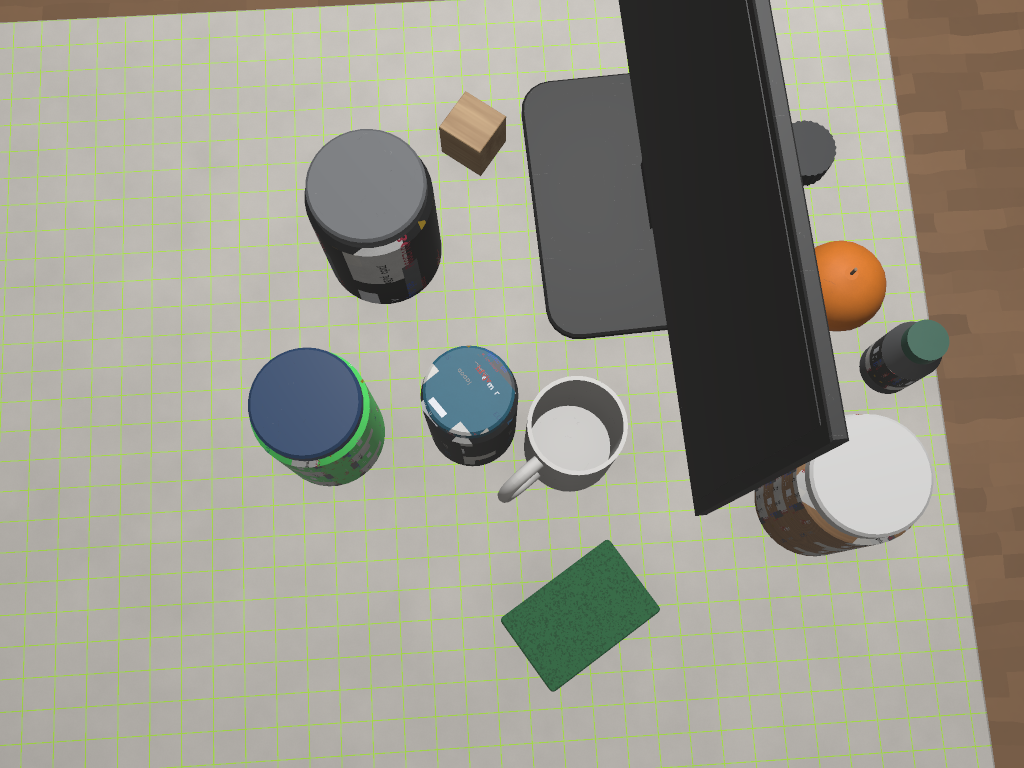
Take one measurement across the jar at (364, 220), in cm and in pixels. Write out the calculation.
Physical span ≈ 8.6 cm
Edges: (320, 242), (432, 189)
Span in pixels = √((432 - 320)² + (242 - 189)²) = 124 px
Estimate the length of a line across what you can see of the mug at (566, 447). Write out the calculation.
Physical span ≈ 7.0 cm
Edges: (526, 432), (611, 464)
Span in pixels = √((611 - 526)² + (464 - 432)²) = 91 px
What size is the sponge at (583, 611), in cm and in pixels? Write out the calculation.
Physical span ≈ 9.7 cm
Edges: (526, 655), (634, 574)
Span in pixels = √((634 - 526)² + (655 - 574)²) = 135 px
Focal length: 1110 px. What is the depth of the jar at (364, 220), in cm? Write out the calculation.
Depth = focal length · physical span / span in pixels = 1110 · 8.6 / 124 = 77.0 cm
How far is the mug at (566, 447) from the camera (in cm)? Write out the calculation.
Depth = focal length · physical span / span in pixels = 1110 · 7.0 / 91 = 85.4 cm
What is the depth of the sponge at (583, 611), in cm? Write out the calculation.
Depth = focal length · physical span / span in pixels = 1110 · 9.7 / 135 = 79.8 cm
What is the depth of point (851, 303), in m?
0.83
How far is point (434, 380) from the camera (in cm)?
73.3
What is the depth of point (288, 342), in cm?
87.5
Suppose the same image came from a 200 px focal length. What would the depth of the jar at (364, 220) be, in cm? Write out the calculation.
Depth = focal length · physical span / span in pixels = 200 · 8.6 / 124 = 13.9 cm
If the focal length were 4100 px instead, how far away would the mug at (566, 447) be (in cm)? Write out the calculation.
Depth = focal length · physical span / span in pixels = 4100 · 7.0 / 91 = 315.4 cm
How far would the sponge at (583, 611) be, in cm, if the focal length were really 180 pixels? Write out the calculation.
Depth = focal length · physical span / span in pixels = 180 · 9.7 / 135 = 12.9 cm
